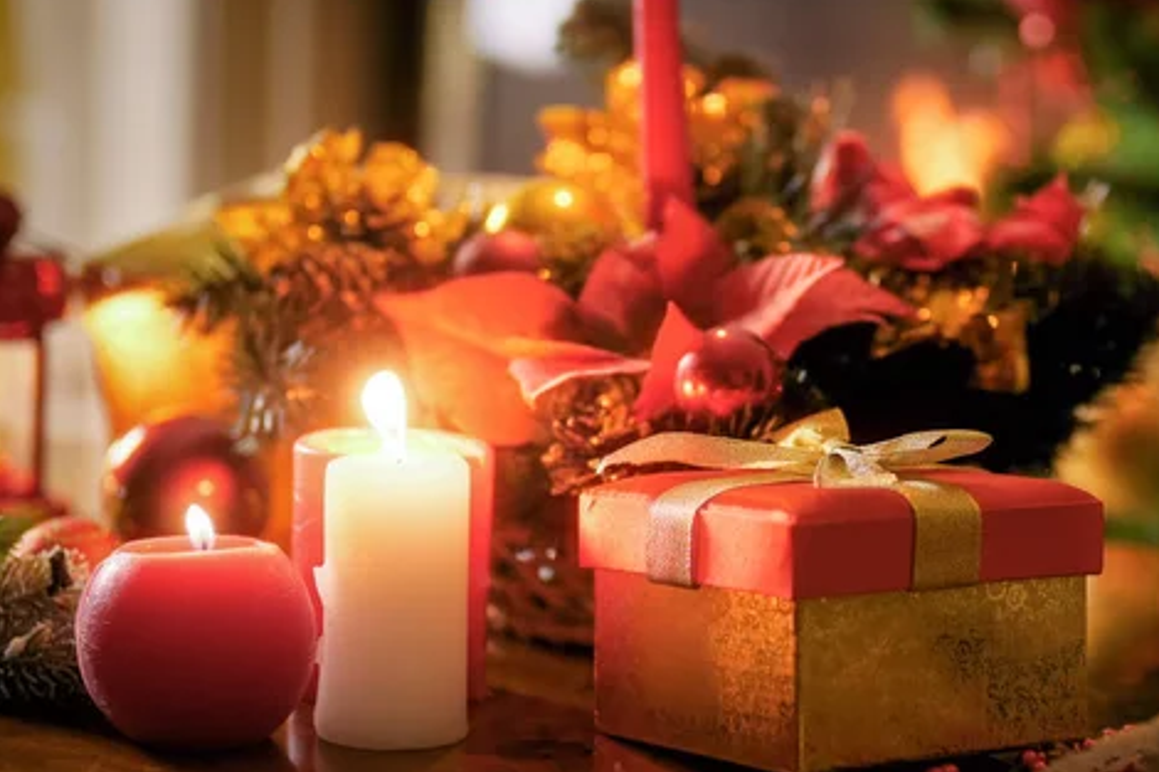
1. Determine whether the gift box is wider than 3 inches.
yes
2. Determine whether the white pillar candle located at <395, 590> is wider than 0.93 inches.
yes
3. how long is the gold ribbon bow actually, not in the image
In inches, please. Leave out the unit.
5.0
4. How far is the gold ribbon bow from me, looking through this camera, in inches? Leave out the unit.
37.4
